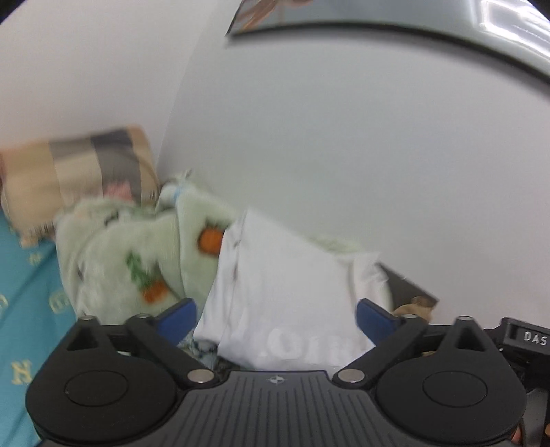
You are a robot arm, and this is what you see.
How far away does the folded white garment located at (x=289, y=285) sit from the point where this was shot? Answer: Around 11.7 inches
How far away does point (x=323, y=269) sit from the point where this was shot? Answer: Around 13.7 inches
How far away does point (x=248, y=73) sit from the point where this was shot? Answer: Around 26.7 inches
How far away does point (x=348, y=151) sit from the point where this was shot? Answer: Around 20.0 inches
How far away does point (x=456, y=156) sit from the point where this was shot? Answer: Around 14.4 inches
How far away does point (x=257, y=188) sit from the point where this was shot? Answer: Around 26.8 inches
